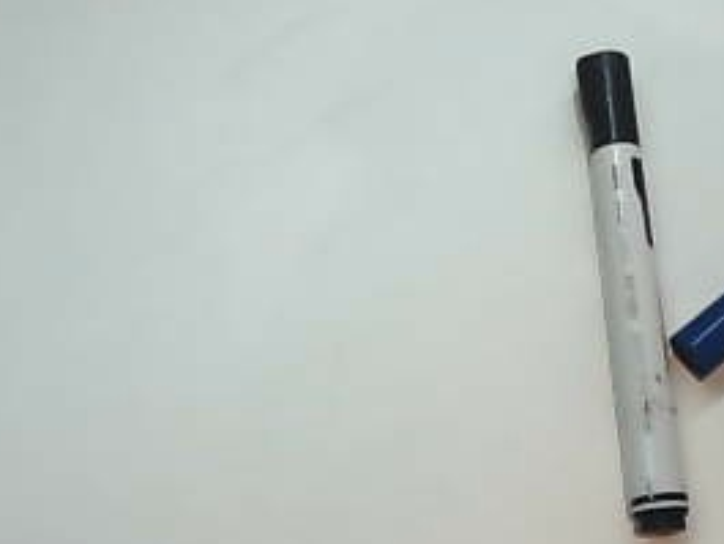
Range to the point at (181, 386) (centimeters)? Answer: 36.0
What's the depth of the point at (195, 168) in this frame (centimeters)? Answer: 38.4
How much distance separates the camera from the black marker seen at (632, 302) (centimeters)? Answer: 34.5
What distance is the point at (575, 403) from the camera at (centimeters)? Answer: 34.7
